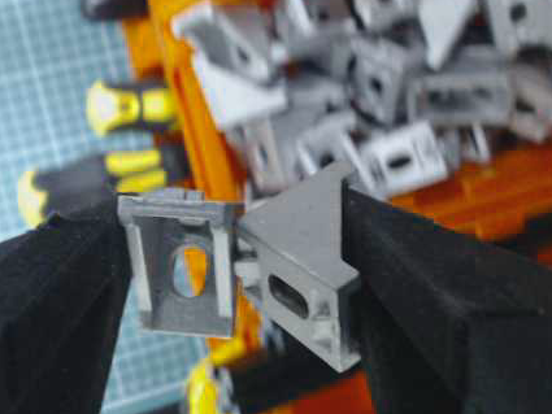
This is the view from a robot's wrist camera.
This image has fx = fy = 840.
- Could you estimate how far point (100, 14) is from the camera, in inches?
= 14
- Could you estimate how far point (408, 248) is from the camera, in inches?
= 4
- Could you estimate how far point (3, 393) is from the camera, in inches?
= 4
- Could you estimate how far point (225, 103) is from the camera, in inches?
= 12
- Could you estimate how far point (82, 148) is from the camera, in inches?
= 21
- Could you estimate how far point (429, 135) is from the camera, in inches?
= 12
